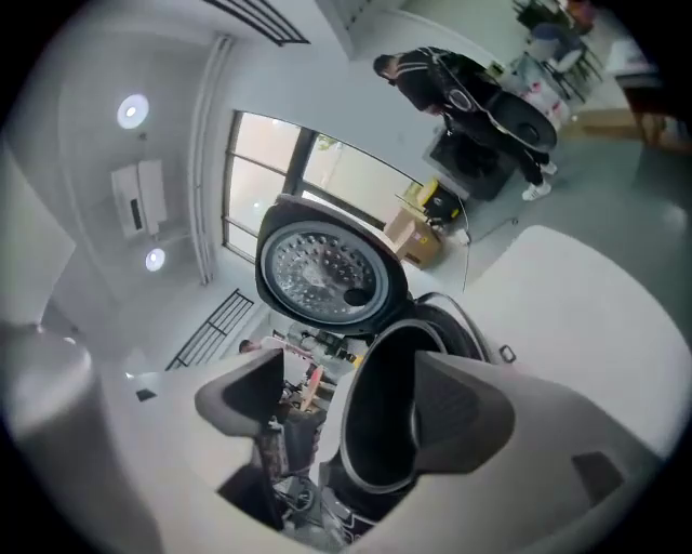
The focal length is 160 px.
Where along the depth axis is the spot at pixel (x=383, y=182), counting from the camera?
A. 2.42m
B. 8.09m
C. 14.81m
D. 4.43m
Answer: A.
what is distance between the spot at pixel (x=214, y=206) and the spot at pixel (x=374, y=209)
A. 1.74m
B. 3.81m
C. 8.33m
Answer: B.
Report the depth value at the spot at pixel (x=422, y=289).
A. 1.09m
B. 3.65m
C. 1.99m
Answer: C.
